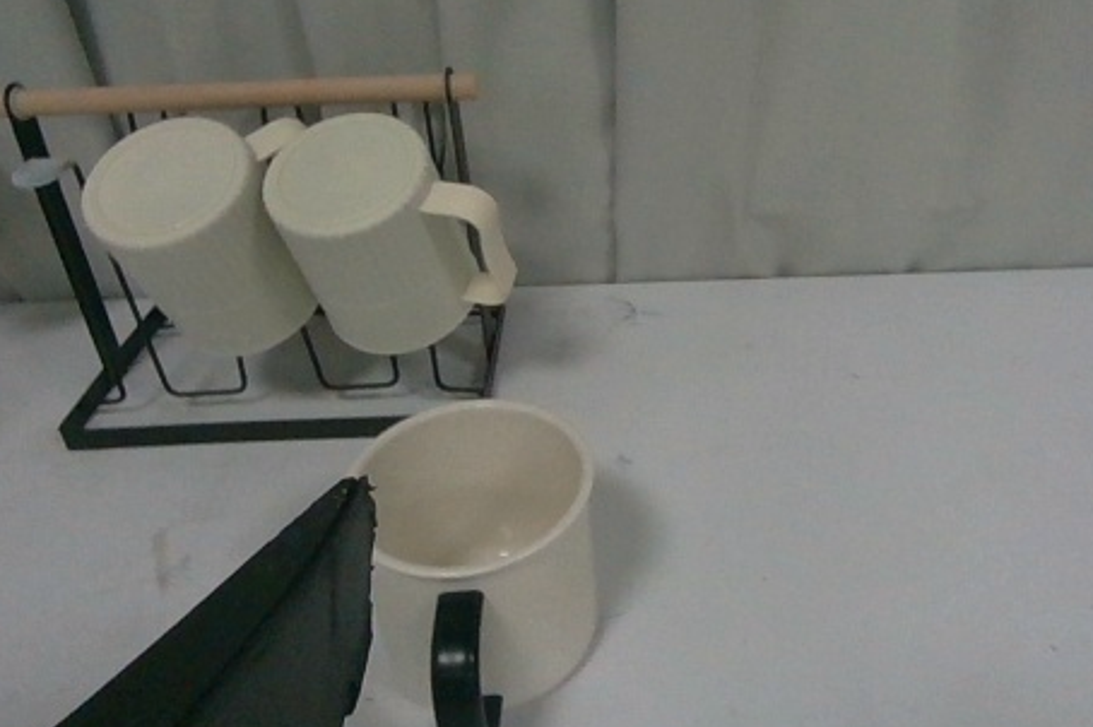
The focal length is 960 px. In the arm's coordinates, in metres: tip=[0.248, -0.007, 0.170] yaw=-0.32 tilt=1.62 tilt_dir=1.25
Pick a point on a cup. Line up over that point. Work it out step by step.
Cup: at (521, 557)
Spot straight below the gripper: below the picture
Error right in the picture ≈ -0.056 m
Error up in the picture ≈ 0.162 m
Picture right, in the arm's axes = (cos(yaw), sin(yaw)) = (cos(-0.32), sin(-0.32)) = (0.949, -0.315)
Picture up, in the arm's axes = (-sin(yaw), cos(yaw)) = (0.315, 0.949)
Move = error right × picture right + error up × picture up = -0.056 × (0.949, -0.315) + 0.162 × (0.315, 0.949) = (-0.002, 0.171) m
Target = tip + move = (0.248, -0.007) + (-0.002, 0.171) = (0.246, 0.164) m
Distance to move = √((-0.002)² + 0.171²) = 0.171 m
Lined up already (within 0.02 m)? 0.171 ≥ 0.02, so no
